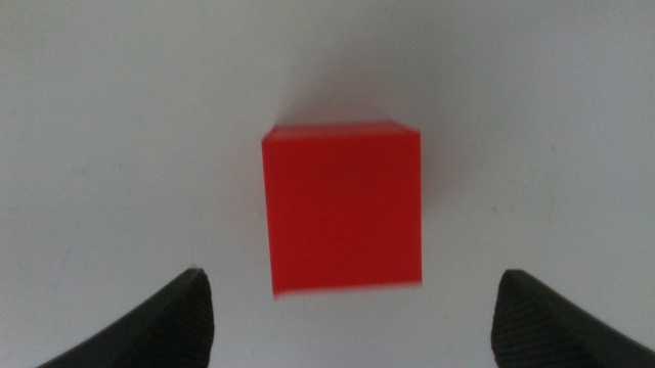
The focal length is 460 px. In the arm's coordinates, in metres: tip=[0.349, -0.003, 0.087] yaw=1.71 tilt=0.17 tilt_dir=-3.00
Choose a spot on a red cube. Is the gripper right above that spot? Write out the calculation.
Red cube: at (342, 168)
Where the gripper would land: (348, 265)
Error right in the image ≈ -0.003 m
Error up in the image ≈ 0.031 m
Image right, in the arm's axes = (cos(yaw), sin(yaw)) = (cos(1.71), sin(1.71)) = (-0.139, 0.990)
Image up, in the arm's axes = (-sin(yaw), cos(yaw)) = (-0.990, -0.139)
Move = error right * image right + error up * image up = -0.003 * (-0.139, 0.990) + 0.031 * (-0.990, -0.139) = (-0.030, -0.007) m
Goal = tip + move = (0.349, -0.003) + (-0.030, -0.007) = (0.319, -0.010) m
Length of the move = sqrt((-0.030)^2 + (-0.007)^2) = 0.031 m
Lined up (within 0.02 m)? 0.031 >= 0.02, so no
